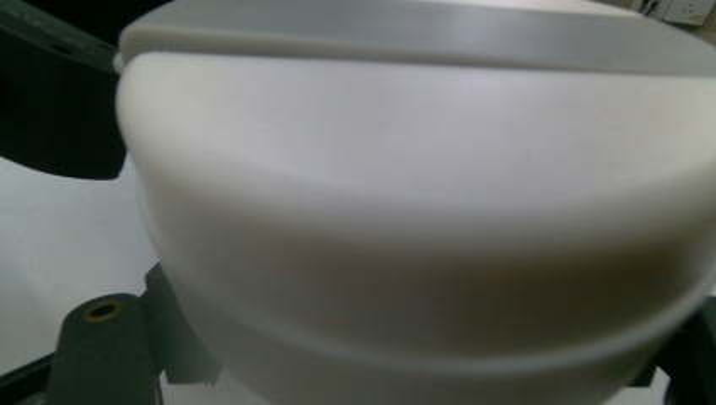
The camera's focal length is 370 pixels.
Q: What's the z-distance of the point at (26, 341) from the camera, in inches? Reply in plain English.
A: The point at (26, 341) lies at roughly 5.4 inches from the camera.
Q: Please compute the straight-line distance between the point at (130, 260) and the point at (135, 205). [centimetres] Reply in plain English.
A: In the real scene, the point at (130, 260) and the point at (135, 205) are separated by 4.5 centimetres, point to point.
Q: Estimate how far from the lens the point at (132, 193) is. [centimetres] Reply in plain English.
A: The depth of the point at (132, 193) is 21.0 centimetres.
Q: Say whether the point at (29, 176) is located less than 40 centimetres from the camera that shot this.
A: Yes.
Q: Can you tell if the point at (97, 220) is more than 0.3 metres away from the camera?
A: No.
